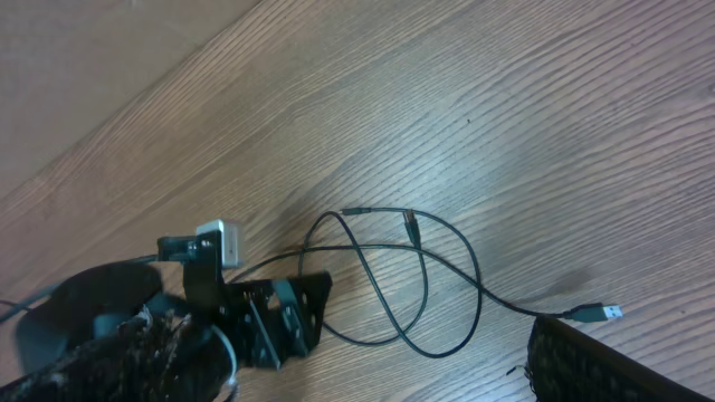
[request] What depth does the camera see point (132, 270) at (centimeters)? Reply in plain English.
[reply] Maybe 23.2 cm.
[request] How far away from the viewer does point (345, 324) sit (centimeters)? Reply in plain English.
[reply] Roughly 46.0 cm.
[request] how far away is point (592, 304) from the camera in this shot
Report lengths in centimeters. Reply in plain English.
[reply] I'd estimate 38.0 cm.
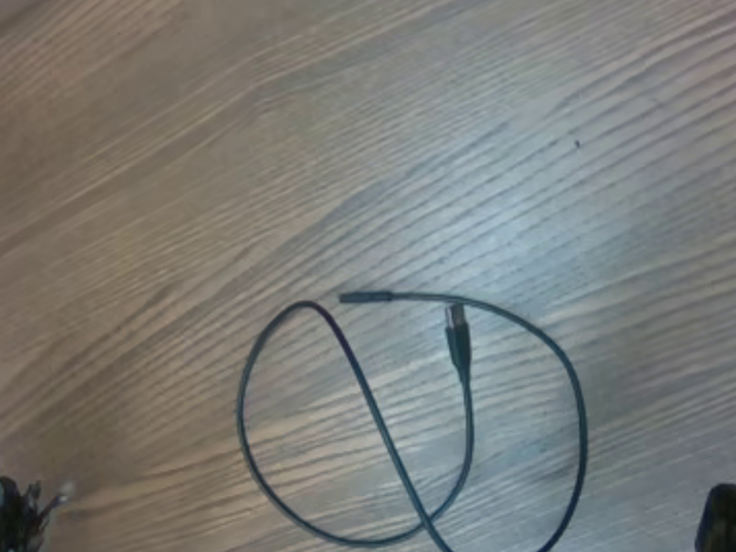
[request] What depth does the camera see point (91, 200) at (centimeters)? Reply in plain English.
[reply] Maybe 51.4 cm.
[request] How far away from the viewer does point (567, 116) sit (centimeters)? Reply in plain English.
[reply] Roughly 42.2 cm.
[request] how far away is point (3, 518) from the camera in this shot
Report lengths in centimeters. Reply in plain English.
[reply] I'd estimate 8.9 cm.
